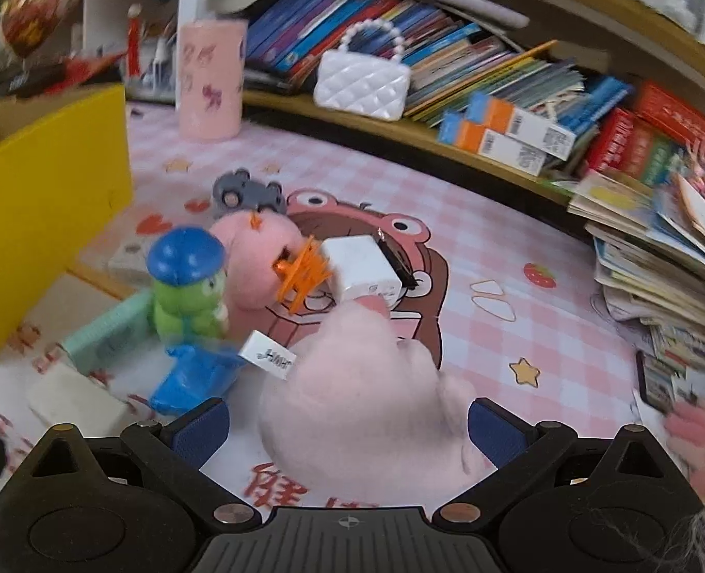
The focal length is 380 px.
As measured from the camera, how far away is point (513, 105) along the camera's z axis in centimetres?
42.3

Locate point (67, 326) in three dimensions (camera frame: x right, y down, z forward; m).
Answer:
(-0.188, 0.023, 0.203)

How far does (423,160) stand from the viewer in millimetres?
498

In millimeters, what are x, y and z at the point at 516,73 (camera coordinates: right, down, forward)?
(223, -294, 434)

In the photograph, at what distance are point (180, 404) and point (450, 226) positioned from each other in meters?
0.31

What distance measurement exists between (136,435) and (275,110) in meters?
0.57

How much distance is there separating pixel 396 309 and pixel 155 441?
21.2 cm

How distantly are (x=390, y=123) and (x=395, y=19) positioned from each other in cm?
16.2

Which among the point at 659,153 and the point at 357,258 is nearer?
the point at 357,258

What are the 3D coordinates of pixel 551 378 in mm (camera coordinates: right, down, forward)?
(145, 65, 247)

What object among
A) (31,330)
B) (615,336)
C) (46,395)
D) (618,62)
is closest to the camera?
(46,395)

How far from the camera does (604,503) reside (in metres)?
0.05

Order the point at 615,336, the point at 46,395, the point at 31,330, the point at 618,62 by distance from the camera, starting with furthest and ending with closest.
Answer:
the point at 618,62 > the point at 615,336 > the point at 31,330 > the point at 46,395

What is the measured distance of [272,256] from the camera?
22.8cm

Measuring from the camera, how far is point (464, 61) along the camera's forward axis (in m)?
0.45

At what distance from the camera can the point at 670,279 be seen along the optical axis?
26.7 centimetres

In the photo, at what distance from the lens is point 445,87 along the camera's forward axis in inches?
18.83

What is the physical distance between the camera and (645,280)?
27.3cm

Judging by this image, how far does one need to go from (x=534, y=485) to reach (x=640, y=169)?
0.63 m

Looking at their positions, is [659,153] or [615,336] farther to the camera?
[659,153]

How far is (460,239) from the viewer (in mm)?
367

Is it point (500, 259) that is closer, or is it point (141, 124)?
point (500, 259)

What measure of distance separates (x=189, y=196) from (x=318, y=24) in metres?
0.36
